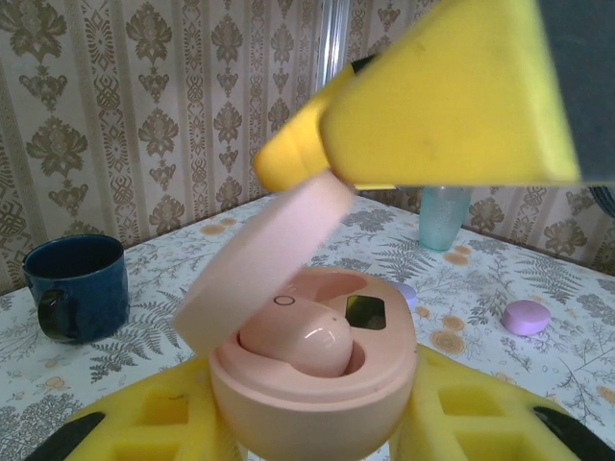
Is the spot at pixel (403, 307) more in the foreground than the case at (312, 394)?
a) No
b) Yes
a
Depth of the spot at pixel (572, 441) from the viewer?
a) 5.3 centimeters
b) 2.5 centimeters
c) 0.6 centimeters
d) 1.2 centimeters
a
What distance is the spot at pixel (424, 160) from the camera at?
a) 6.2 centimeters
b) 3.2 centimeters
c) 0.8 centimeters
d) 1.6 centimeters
a
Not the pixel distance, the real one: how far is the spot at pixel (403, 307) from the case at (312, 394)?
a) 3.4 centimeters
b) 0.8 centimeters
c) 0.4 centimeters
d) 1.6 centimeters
a
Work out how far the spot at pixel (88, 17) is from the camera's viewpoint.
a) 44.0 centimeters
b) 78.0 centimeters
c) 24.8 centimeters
a
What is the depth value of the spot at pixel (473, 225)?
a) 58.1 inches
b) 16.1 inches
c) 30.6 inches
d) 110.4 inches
c
